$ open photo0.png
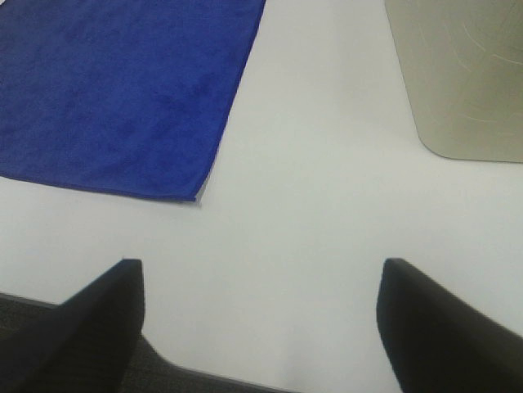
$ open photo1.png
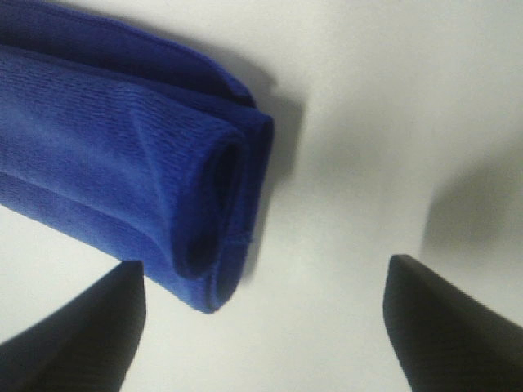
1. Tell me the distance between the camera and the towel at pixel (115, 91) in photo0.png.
Roughly 43.7 cm
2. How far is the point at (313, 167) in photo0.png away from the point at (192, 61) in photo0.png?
Roughly 18.3 cm
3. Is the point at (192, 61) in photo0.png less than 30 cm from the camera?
No
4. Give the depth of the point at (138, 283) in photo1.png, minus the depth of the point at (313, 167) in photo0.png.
-30.5 cm
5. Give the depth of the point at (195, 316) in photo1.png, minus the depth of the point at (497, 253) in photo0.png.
-15.6 cm
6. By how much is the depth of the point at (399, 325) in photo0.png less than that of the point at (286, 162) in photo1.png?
3.9 cm
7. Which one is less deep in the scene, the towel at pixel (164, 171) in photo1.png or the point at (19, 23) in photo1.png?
The towel at pixel (164, 171) in photo1.png
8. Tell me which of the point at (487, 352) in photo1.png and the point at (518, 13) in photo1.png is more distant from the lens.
The point at (518, 13) in photo1.png
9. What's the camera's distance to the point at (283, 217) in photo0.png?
Roughly 38.8 cm
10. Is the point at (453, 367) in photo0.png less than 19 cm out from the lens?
Yes
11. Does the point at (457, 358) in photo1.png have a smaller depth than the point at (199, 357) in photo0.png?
Yes
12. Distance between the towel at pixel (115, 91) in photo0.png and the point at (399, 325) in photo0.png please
Roughly 40.3 cm
